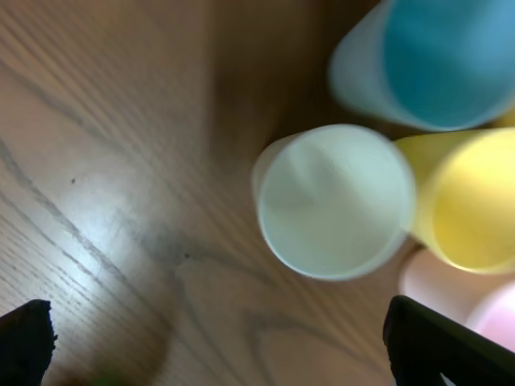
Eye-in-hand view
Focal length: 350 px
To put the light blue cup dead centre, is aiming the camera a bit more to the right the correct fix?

yes

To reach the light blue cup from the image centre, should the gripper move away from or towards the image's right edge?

towards

